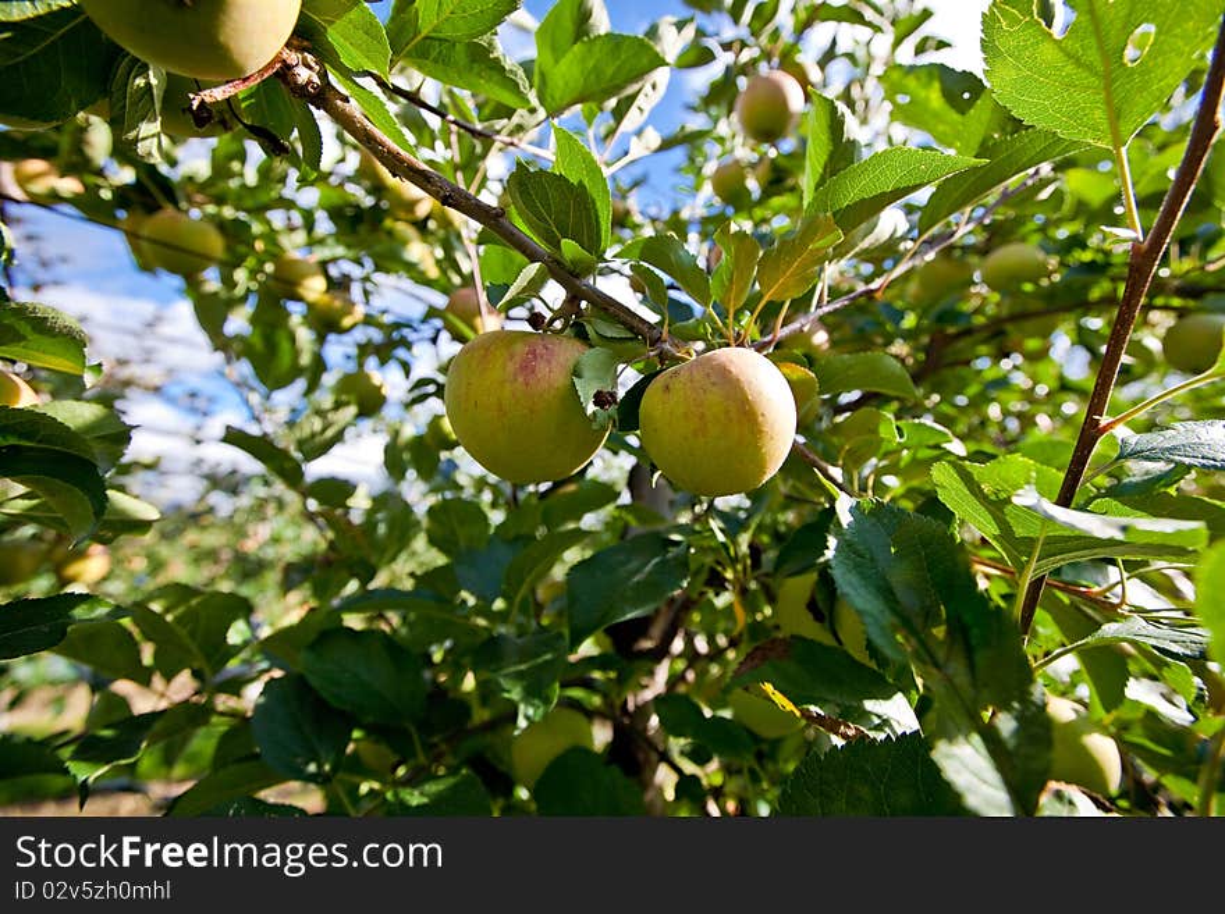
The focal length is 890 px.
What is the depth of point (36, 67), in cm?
33.3
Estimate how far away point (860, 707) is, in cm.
33.3
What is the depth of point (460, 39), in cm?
37.6
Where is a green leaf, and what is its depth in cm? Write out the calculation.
Location: (950, 655)
Opposite edges: (863, 502), (1033, 808)
Size in pixels = √((1033 − 863)² + (808 − 502)²) = 350 px
Actual size ≈ 10.8 cm
Depth = focal length × actual size ÷ size in pixels = 890 × 10.8 ÷ 350 = 27.5 cm
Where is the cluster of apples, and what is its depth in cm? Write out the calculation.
Location: (678, 413)
Opposite edges: (444, 397), (795, 430)
Size in pixels = √((795 − 444)² + (430 − 397)²) = 353 px
Actual size ≈ 14.4 cm
Depth = focal length × actual size ÷ size in pixels = 890 × 14.4 ÷ 353 = 36.3 cm
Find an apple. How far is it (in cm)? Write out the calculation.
Location: (522, 405)
Opposite edges: (469, 341), (572, 472)
Size in pixels = √((572 − 469)² + (472 − 341)²) = 167 px
Actual size ≈ 7.0 cm
Depth = focal length × actual size ÷ size in pixels = 890 × 7.0 ÷ 167 = 37.3 cm
